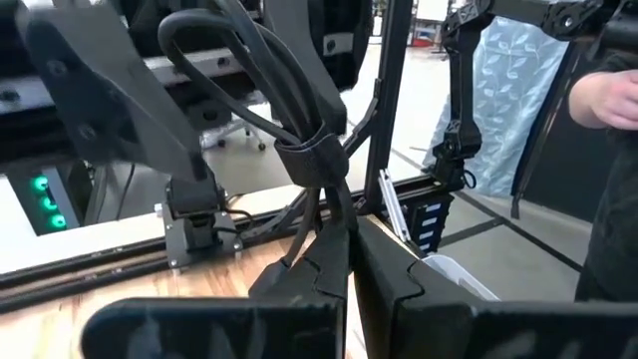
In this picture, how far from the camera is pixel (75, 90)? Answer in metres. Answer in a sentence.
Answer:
Along the camera's viewing axis, pixel (75, 90) is 0.116m out.
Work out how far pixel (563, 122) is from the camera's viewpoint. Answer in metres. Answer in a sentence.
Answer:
In camera coordinates, pixel (563, 122) has a depth of 2.005m.
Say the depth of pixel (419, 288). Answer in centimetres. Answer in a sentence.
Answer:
Along the camera's viewing axis, pixel (419, 288) is 6.2cm out.
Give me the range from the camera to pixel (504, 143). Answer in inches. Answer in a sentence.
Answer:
The camera sees pixel (504, 143) at a depth of 87.6in.
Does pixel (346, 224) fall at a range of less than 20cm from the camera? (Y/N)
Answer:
Y.
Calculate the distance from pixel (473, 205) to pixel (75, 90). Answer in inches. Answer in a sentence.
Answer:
The real-world distance between pixel (473, 205) and pixel (75, 90) is approximately 99.0in.
